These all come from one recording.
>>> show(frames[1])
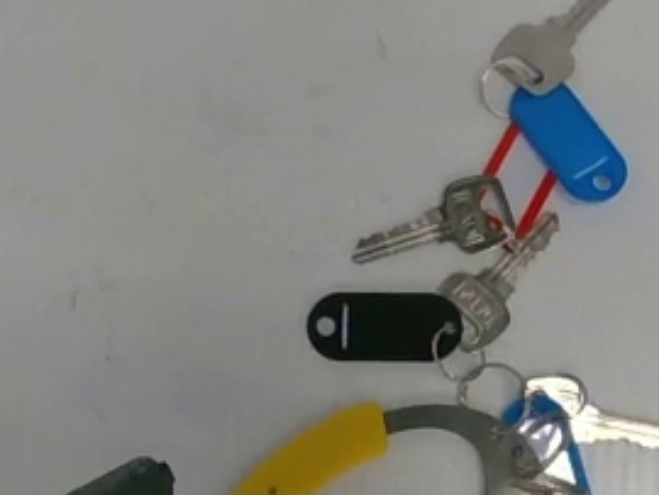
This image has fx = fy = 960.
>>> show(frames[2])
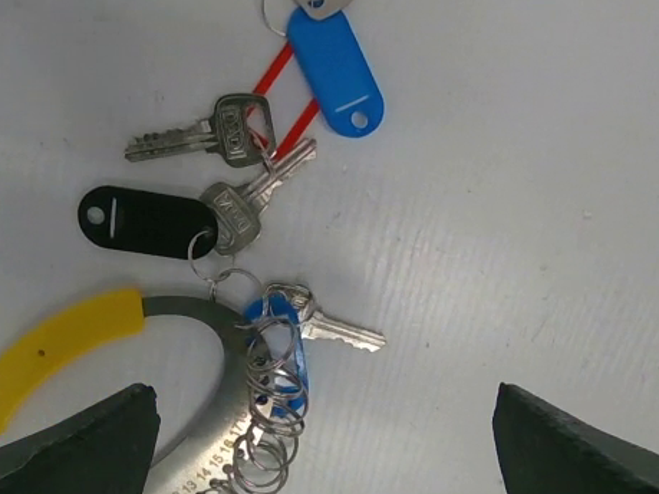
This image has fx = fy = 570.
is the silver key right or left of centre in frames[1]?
right
